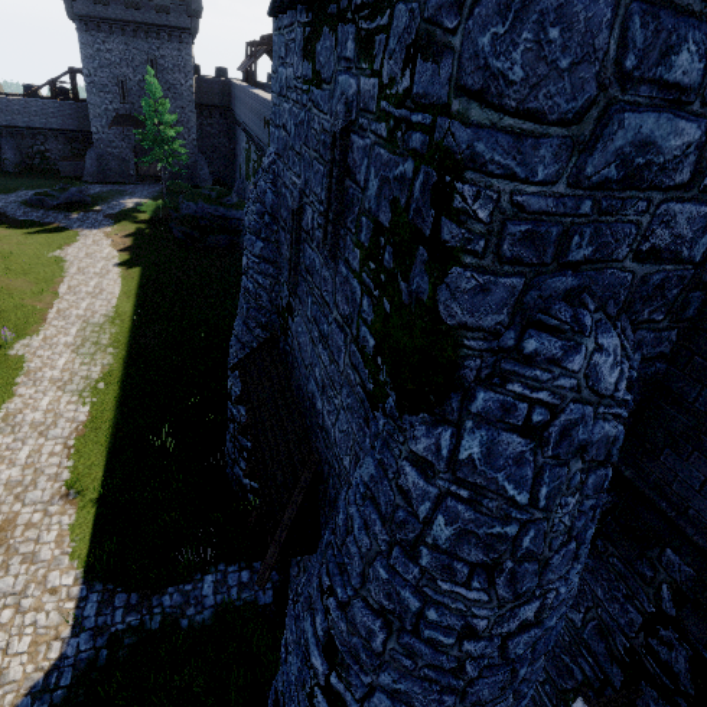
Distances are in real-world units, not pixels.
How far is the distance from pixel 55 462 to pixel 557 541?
15.4 metres

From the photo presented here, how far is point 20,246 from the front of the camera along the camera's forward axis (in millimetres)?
28138

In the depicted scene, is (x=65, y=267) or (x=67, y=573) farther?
(x=65, y=267)

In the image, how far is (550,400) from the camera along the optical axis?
4.07 m

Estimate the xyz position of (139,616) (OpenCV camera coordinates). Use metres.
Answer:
(-5.30, 6.47, 11.42)

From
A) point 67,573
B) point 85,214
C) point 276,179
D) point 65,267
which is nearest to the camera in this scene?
point 276,179

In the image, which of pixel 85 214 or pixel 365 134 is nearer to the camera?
pixel 365 134

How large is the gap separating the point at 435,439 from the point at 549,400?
3.54 feet

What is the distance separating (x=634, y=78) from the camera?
10.5 ft

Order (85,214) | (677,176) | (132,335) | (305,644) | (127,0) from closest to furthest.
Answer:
(677,176), (305,644), (132,335), (85,214), (127,0)

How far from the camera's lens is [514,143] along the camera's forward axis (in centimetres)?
326

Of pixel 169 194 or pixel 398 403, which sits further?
pixel 169 194

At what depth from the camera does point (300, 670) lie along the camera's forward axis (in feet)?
23.5

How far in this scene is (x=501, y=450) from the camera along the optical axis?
164 inches

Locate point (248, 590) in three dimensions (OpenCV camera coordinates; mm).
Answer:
(-2788, 6249, 12351)

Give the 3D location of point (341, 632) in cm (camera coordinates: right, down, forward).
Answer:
(-18, 368, 625)

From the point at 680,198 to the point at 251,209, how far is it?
32.1 ft

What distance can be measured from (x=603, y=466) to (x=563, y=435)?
1170mm

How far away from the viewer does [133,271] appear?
27.9m

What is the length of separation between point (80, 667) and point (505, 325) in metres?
12.1

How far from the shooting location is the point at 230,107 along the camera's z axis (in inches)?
1903

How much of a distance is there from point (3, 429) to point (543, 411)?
17946mm

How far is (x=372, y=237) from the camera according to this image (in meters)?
5.32
